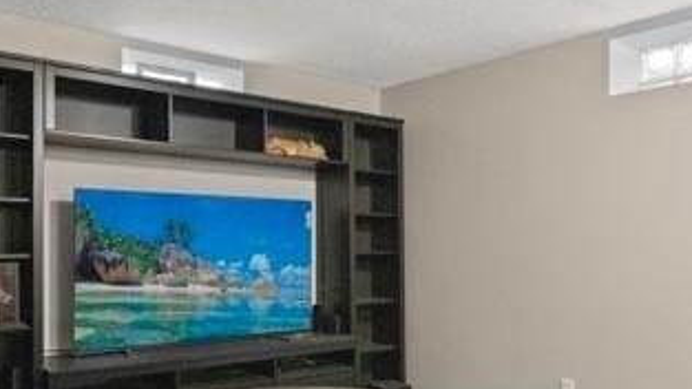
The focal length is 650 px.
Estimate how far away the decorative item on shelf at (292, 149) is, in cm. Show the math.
Edge pixels: (265, 144), (327, 151)
True size ≈ 37.3 cm
Size in pixels = √((327 − 265)² + (151 − 144)²) = 62 px
Distance from the camera = focal length × true size / size in pixels = 650 × 37.3 / 62 = 391.0 cm
